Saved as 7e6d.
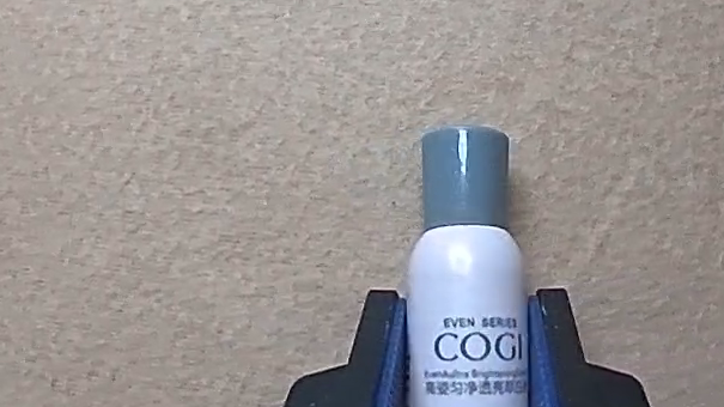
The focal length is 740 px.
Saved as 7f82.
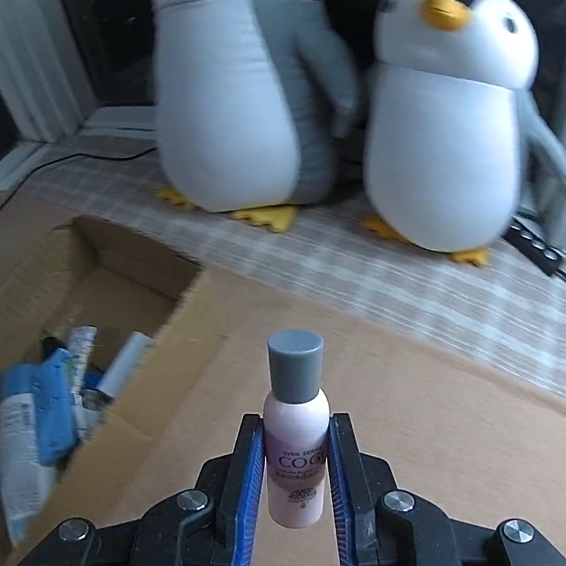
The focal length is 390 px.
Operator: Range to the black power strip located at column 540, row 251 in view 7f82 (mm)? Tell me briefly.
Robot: Estimated at 284 millimetres.
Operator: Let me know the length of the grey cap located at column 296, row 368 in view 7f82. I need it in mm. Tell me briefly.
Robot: 20 millimetres, roughly.
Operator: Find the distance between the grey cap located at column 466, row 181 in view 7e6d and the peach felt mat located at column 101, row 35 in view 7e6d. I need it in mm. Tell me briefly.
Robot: Estimated: 88 millimetres.
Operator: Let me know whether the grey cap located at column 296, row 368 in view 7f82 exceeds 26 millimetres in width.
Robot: no
